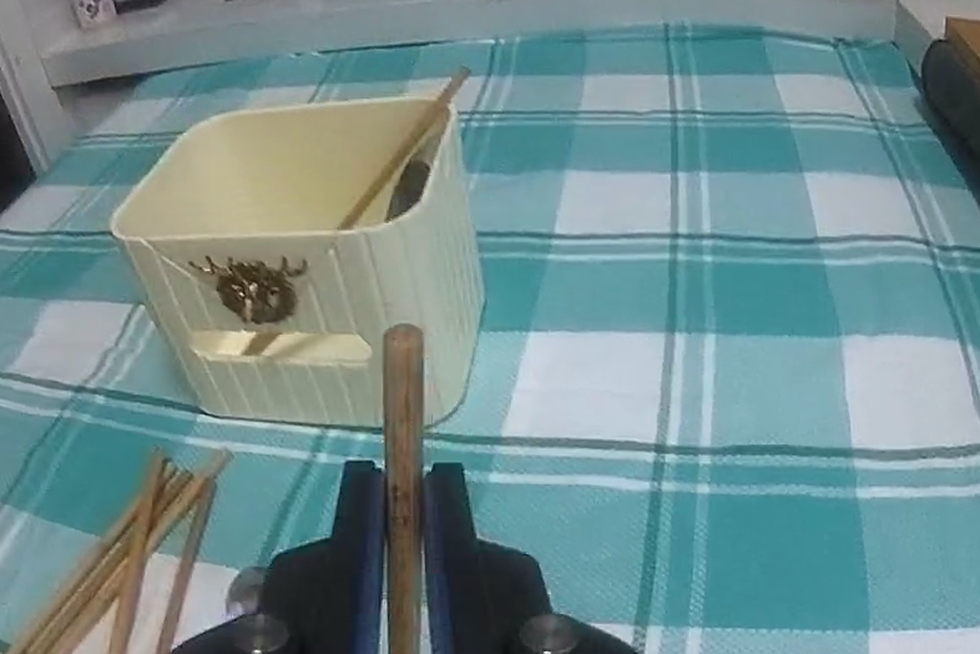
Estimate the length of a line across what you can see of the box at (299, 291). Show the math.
Physical span ≈ 17.8 cm
Edges: (283, 109), (312, 423)
Apparent span = √((312 - 283)² + (423 - 109)²) = 315 px
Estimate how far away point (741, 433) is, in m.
0.339
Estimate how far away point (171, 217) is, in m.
0.411
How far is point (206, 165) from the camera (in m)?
0.435
